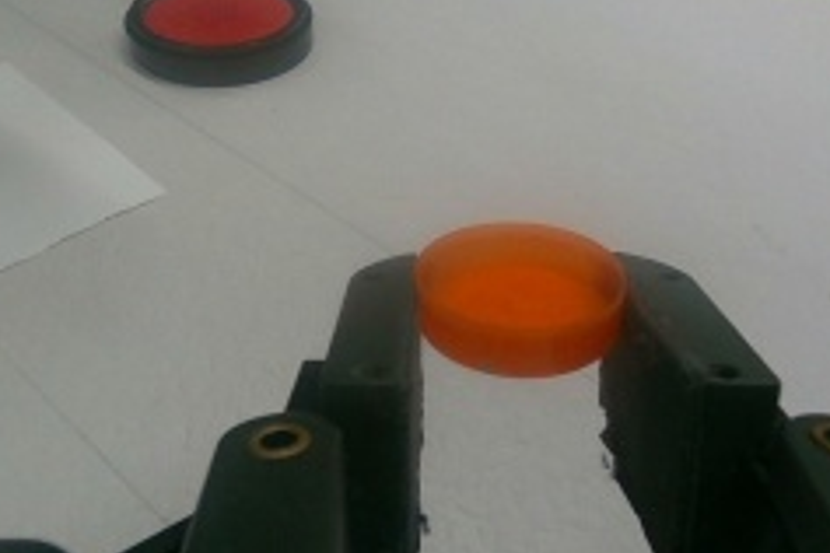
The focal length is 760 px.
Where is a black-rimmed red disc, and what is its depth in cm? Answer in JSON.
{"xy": [222, 26], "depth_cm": 27.9}
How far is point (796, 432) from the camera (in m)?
0.070
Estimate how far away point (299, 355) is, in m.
0.188
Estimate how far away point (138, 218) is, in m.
0.220
